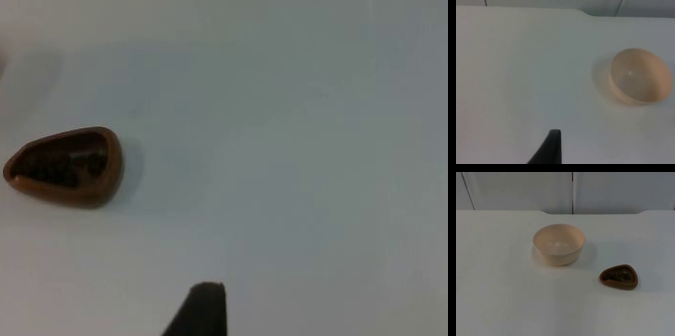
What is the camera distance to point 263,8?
0.64 m

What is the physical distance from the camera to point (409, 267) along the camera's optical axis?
1.397 feet

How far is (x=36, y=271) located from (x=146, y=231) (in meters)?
0.09

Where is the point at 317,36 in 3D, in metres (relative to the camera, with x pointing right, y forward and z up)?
(0.097, 0.604, 0.136)

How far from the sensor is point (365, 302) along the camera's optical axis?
0.41 meters

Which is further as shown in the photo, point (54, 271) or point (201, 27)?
point (201, 27)

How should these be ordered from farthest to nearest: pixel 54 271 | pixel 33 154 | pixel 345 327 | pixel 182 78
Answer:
pixel 182 78, pixel 33 154, pixel 54 271, pixel 345 327

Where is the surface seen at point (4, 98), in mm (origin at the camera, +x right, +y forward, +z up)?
(-208, 572, 66)

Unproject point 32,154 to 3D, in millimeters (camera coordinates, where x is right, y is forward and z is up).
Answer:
(-156, 491, 11)

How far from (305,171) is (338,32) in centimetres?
19.1

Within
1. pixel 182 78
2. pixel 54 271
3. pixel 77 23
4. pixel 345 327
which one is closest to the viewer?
pixel 345 327

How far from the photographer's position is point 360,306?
40.9 centimetres

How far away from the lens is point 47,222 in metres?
0.48

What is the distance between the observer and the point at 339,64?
22.57 inches

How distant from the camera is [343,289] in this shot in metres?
0.42

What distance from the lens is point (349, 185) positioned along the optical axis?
0.48 meters

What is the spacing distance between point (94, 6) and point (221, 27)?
0.488 ft

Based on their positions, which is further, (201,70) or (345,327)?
(201,70)

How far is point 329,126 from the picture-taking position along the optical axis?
1.711 ft

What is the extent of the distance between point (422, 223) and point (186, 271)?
0.18 meters

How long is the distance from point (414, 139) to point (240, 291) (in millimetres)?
207

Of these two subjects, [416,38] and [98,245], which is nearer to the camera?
[98,245]

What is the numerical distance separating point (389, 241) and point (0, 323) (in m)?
0.29
